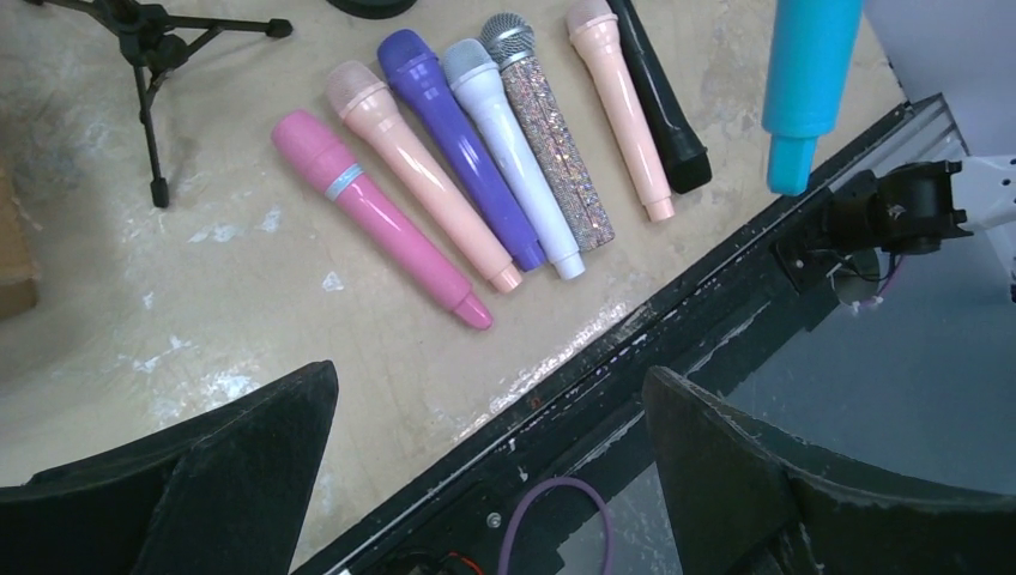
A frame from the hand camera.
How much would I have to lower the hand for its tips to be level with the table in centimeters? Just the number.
31.6
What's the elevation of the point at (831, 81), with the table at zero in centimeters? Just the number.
30.8
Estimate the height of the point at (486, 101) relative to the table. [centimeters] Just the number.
3.8
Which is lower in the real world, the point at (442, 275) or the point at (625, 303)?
point at (625, 303)
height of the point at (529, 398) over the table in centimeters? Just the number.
0.0
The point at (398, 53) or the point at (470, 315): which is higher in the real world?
point at (398, 53)
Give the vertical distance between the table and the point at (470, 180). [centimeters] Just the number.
2.5
